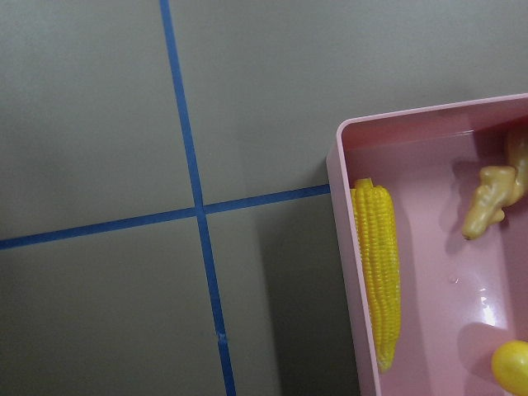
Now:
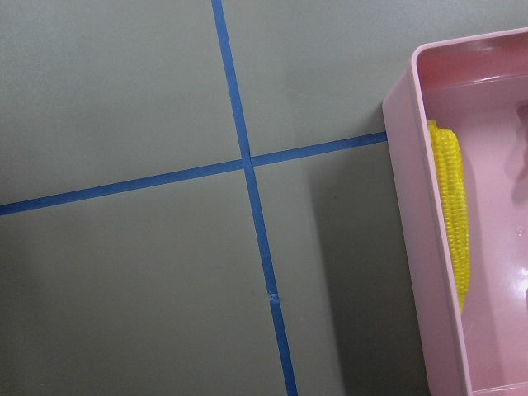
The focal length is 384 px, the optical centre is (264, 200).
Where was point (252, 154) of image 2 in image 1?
[205, 203]
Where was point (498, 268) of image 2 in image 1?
[432, 314]
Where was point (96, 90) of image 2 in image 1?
[60, 139]
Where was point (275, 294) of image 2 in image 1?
[223, 334]
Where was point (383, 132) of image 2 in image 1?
[327, 184]
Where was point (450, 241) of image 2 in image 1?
[380, 292]
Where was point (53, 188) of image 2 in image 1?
[16, 231]
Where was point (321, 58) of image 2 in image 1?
[271, 115]
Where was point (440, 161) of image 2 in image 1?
[372, 218]
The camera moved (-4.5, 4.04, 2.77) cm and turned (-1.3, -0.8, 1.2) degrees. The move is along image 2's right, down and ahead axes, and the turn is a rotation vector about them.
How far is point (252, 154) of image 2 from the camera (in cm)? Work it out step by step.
In image 1: (205, 203)
Lens distortion: small
Without the rotation = (205, 203) rotated by (1.3, 0.8, -1.2) degrees = (210, 195)
Parallax in x = 210 - 252 = -42 px
Pixels from centre = 210 - 264 = -54 px
Depth = (focal length * move right - pixels from centre * move ahead) / parallax = (384 * (-4.5) - (-54) * 2.77) / (-42) = (-1728 - (-149.58)) / (-42) = -1578.42 / (-42) = 37.6 cm
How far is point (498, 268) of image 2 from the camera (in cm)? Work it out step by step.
In image 1: (432, 314)
Lens distortion: small
Without the rotation = (432, 314) rotated by (1.3, 0.8, -1.2) degrees = (440, 302)
Parallax in x = 440 - 498 = -58 px
Pixels from centre = 440 - 264 = 176 px
Depth = (focal length * move right - pixels from centre * move ahead) / parallax = (384 * (-4.5) - 176 * 2.77) / (-58) = (-1728 - 487.52) / (-58) = -2215.52 / (-58) = 38.2 cm
